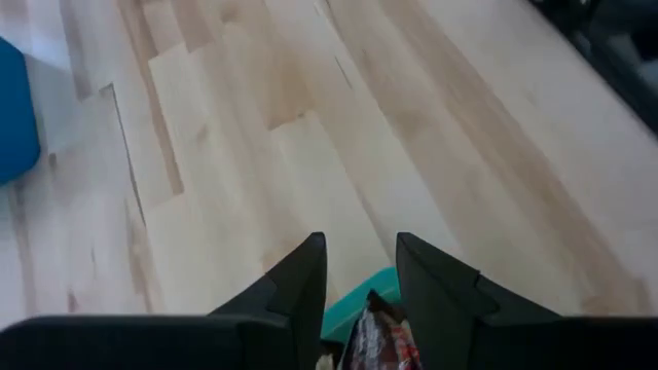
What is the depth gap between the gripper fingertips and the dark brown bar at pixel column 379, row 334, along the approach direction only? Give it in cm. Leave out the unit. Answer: 5.5
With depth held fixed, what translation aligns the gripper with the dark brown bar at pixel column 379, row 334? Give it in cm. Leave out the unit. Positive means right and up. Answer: [1.7, -8.9]
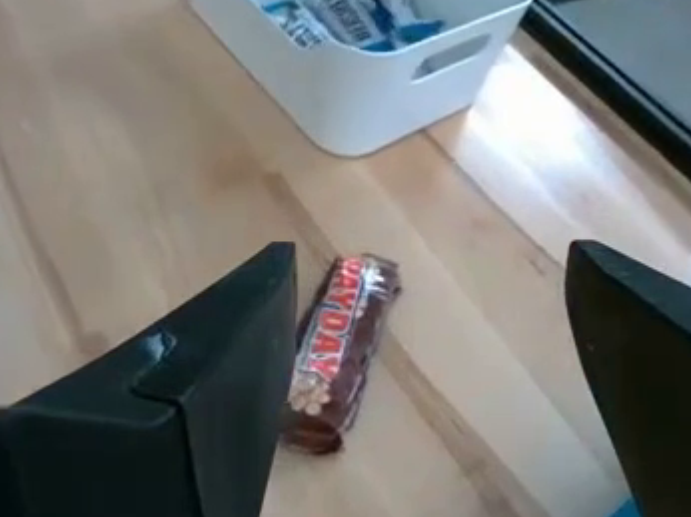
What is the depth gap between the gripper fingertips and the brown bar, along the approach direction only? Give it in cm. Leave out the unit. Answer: 12.0
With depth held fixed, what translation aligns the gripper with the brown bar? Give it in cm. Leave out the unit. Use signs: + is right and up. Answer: [-3.1, -10.2]
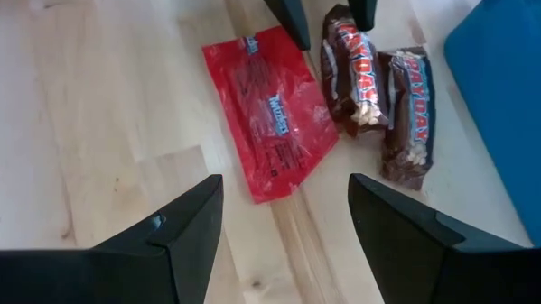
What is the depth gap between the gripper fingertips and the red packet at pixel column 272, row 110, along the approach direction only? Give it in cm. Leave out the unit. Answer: 8.7
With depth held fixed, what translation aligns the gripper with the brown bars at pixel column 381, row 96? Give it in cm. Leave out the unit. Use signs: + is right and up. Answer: [6.0, 1.7]
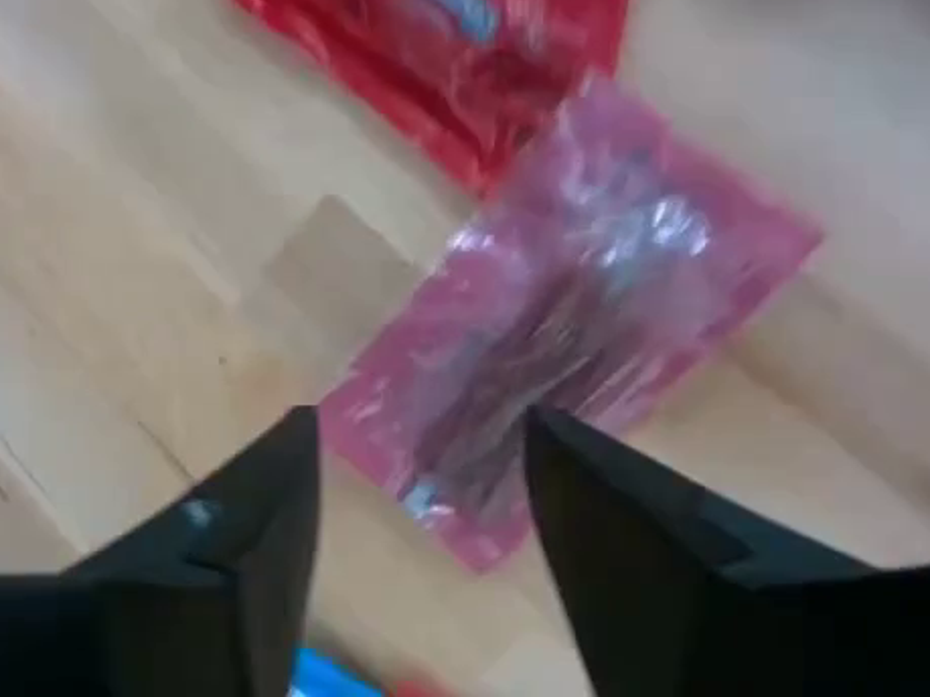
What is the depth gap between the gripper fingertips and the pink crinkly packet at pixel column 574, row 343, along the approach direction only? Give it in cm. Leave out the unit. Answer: 5.1
